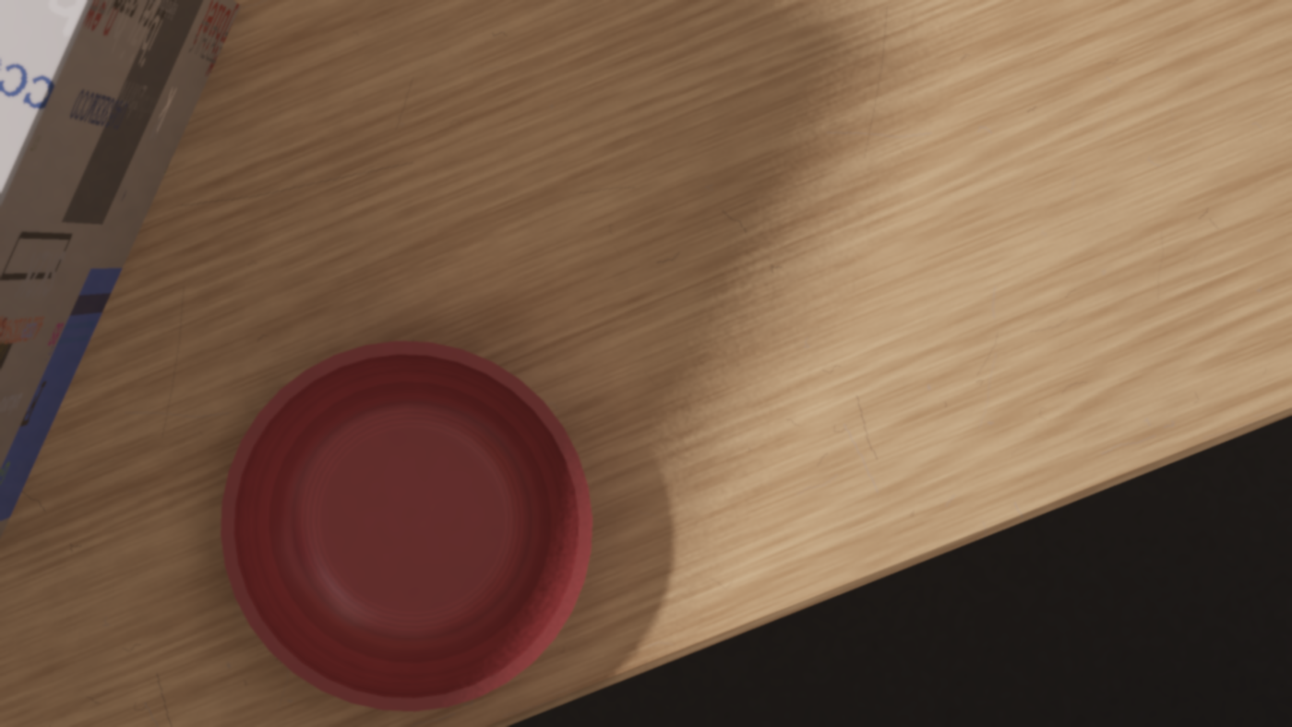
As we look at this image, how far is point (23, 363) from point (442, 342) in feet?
0.348

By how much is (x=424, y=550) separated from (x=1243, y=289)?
0.647 ft

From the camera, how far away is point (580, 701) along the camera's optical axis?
1.301 m

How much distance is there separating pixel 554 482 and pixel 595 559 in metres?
0.025

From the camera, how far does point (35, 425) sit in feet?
2.177

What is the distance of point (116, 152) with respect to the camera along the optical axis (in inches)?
24.15

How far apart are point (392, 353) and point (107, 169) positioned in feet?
0.274

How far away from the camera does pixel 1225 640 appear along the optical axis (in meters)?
1.300

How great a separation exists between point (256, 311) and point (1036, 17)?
7.52 inches

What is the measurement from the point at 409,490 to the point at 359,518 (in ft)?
0.043

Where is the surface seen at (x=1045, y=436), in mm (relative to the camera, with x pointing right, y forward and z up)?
(92, 685, -17)

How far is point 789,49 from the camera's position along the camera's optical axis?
681 millimetres

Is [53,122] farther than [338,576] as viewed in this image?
No

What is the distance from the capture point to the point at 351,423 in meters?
0.679

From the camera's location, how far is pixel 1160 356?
684 mm

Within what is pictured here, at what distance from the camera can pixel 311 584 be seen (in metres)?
0.679

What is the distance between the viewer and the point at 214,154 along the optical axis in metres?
0.682

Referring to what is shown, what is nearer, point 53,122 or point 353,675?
point 53,122

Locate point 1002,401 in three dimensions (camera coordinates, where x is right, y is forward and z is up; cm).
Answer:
(8.2, 68.4, -0.9)

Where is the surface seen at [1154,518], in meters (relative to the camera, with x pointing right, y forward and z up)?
(0.221, 1.298, -0.068)
